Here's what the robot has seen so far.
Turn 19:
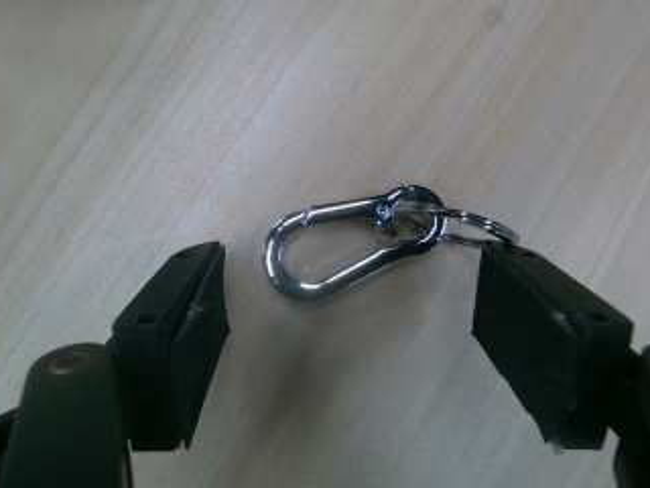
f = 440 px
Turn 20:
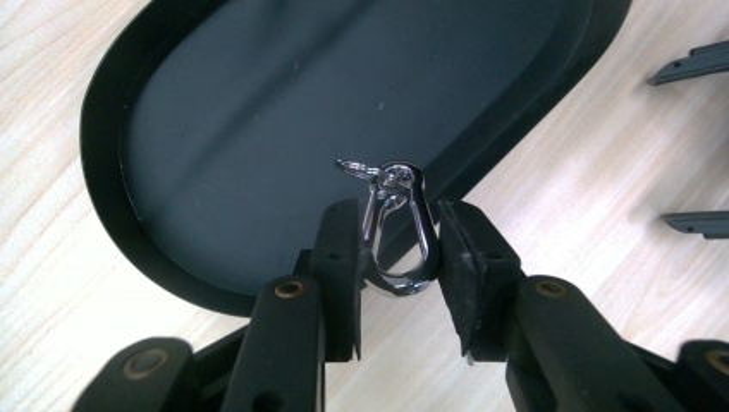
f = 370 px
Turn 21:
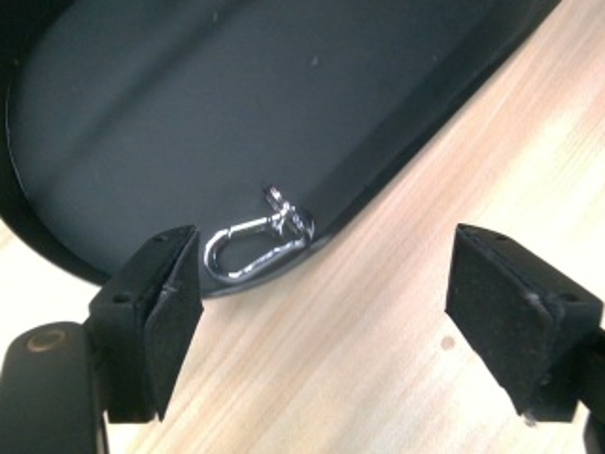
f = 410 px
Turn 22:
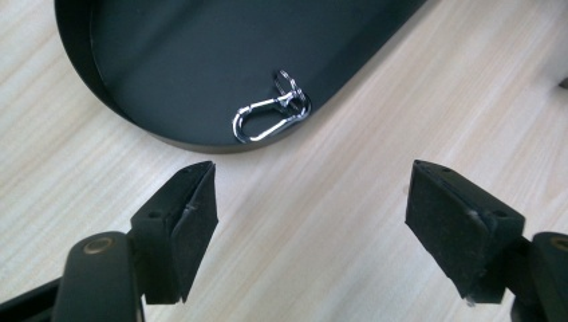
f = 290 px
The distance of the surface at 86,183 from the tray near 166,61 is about 82 mm.
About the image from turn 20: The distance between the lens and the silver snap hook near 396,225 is 204 mm.
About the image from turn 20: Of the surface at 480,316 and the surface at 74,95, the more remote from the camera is the surface at 74,95.
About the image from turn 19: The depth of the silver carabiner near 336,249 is 119 mm.
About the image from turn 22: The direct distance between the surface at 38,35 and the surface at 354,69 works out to 187 mm.
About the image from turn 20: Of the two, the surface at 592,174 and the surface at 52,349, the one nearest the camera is the surface at 52,349.
